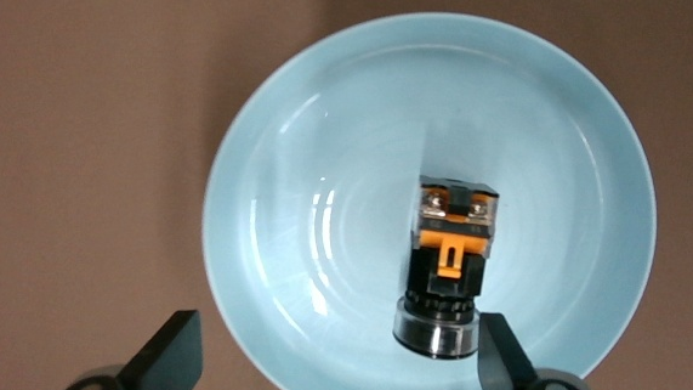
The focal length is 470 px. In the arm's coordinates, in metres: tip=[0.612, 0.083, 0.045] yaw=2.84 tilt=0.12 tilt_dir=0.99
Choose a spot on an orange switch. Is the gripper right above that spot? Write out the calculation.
Orange switch: at (449, 266)
Where the gripper would land: (350, 278)
Gap right in the image: about 0.040 m
Gap up in the image: about 0.020 m
Image right, in the arm's axes = (cos(yaw), sin(yaw)) = (cos(2.84), sin(2.84)) = (-0.955, 0.297)
Image up, in the arm's axes = (-sin(yaw), cos(yaw)) = (-0.297, -0.955)
Move = gap right * image right + gap up * image up = 0.040 * (-0.955, 0.297) + 0.020 * (-0.297, -0.955) = (-0.044, -0.007) m
Goal = tip + move = (0.612, 0.083) + (-0.044, -0.007) = (0.568, 0.076) m
Length of the move = sqrt((-0.044)^2 + (-0.007)^2) = 0.045 m
Lined up (within 0.02 m)? 0.045 >= 0.02, so no
